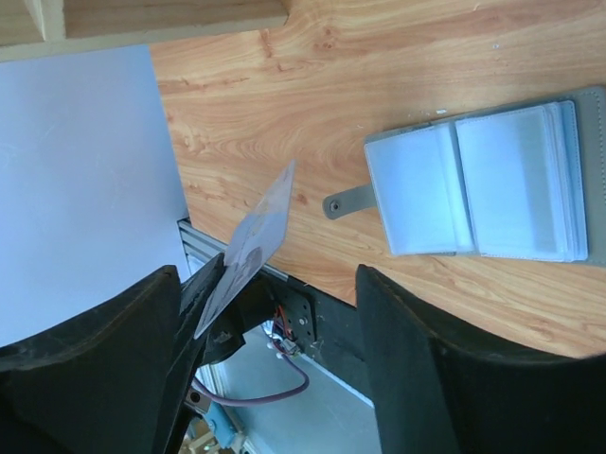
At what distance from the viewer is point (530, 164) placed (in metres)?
0.252

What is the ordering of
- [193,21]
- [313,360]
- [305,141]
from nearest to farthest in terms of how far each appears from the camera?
[193,21] < [305,141] < [313,360]

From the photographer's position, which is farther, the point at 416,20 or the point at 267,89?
the point at 267,89

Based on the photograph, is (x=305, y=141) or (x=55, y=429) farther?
(x=305, y=141)

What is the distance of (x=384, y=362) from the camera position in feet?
0.362

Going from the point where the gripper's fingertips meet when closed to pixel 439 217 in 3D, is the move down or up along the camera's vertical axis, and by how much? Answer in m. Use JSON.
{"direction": "up", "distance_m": 0.025}

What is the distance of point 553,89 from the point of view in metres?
0.242

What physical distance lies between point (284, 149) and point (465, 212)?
223 millimetres

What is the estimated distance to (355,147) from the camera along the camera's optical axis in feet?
1.222

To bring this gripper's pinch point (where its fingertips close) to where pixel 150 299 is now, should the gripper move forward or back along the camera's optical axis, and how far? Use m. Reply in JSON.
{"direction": "back", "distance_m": 0.041}

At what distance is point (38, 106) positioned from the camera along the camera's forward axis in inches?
23.11

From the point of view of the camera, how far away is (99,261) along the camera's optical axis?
0.704 m

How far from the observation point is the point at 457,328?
3.49 inches

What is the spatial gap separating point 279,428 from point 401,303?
75.2 cm

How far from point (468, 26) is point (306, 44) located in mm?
156

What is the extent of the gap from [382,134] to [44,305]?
25.18 inches

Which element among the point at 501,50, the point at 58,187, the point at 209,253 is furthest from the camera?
the point at 209,253

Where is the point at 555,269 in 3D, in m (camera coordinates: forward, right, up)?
(0.277, 0.163, -0.027)

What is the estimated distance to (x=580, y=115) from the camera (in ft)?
0.766

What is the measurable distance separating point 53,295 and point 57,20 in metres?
0.558

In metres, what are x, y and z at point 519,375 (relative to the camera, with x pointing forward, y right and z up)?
(0.052, 0.026, -0.018)

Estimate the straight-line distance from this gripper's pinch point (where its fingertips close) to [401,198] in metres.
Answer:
0.195

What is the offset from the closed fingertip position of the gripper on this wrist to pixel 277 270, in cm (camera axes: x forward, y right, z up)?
(41.4, -1.7, -4.4)

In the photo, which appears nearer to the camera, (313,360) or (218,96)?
(218,96)

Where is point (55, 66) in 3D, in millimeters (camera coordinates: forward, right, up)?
(590, -382, 248)

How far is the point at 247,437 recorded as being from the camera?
93.1 centimetres

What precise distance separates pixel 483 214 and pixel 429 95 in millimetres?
93
